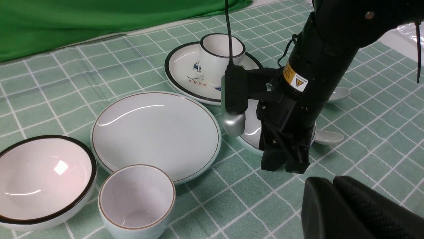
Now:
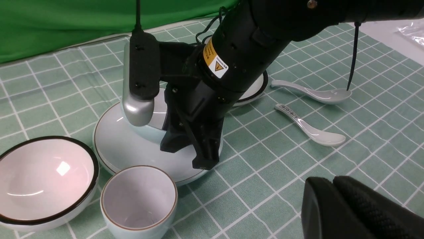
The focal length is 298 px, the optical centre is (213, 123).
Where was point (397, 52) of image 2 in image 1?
[395, 51]
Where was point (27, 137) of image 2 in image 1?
[24, 136]
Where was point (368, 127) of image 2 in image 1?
[366, 126]
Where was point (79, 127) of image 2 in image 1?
[77, 126]
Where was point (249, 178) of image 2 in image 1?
[247, 176]
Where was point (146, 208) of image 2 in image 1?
[144, 207]
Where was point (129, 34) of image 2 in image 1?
[127, 32]
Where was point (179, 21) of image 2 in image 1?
[178, 20]
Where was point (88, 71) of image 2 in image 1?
[86, 70]
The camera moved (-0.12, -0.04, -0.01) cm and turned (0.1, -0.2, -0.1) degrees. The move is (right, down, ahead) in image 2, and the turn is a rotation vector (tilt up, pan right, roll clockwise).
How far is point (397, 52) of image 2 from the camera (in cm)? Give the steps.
In image 1: (395, 51)
Lens distortion: small
Without the rotation = (395, 51) rotated by (-0.1, 0.2, 0.1) degrees = (396, 52)
Parallax in x = 396 - 397 = -1 px, too small to triangulate
Depth ≈ 76.5 cm
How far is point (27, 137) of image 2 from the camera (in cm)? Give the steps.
In image 1: (24, 136)
Lens distortion: small
Without the rotation = (24, 136) rotated by (-0.1, 0.2, 0.1) degrees = (25, 136)
Parallax in x = 25 - 27 = -2 px, too small to triangulate
Depth ≈ 41.4 cm
